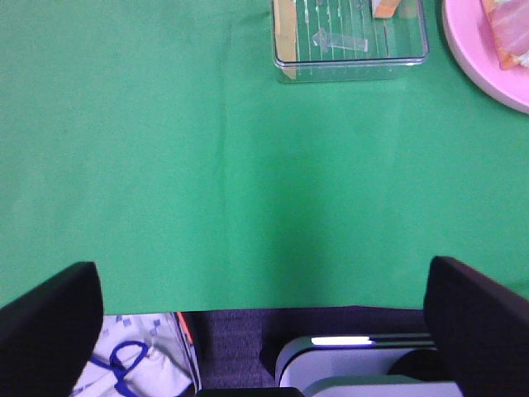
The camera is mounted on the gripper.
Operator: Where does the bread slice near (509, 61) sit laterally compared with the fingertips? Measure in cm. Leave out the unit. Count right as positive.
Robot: 23.3
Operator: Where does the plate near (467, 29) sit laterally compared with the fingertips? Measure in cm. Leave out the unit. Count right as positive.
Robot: 20.4
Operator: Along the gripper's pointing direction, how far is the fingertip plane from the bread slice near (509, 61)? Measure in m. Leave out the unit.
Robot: 0.292
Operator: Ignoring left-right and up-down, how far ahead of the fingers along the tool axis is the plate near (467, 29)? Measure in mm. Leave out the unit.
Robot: 323
